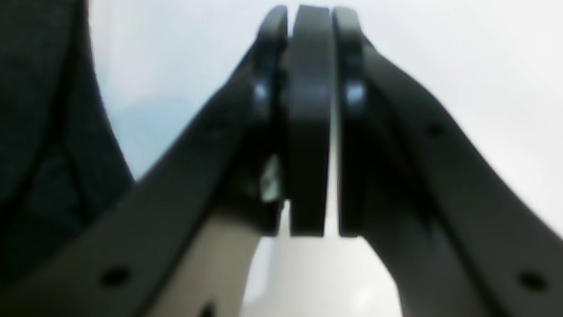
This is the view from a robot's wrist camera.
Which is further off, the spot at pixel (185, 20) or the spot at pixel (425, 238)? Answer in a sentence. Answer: In terms of distance to the camera, between the spot at pixel (185, 20) and the spot at pixel (425, 238) the larger belongs to the spot at pixel (185, 20).
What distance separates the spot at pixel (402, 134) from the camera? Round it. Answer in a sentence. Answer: The spot at pixel (402, 134) sits 8 cm from the camera.
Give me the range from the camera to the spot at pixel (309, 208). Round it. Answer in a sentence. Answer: In this image, the depth of the spot at pixel (309, 208) is roughly 10 cm.
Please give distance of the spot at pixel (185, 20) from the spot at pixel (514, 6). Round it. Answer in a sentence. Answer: Taking depth into account, the spot at pixel (185, 20) and the spot at pixel (514, 6) are 12 cm apart.
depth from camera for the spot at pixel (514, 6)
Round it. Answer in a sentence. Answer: The spot at pixel (514, 6) appears at a camera distance of 18 cm.
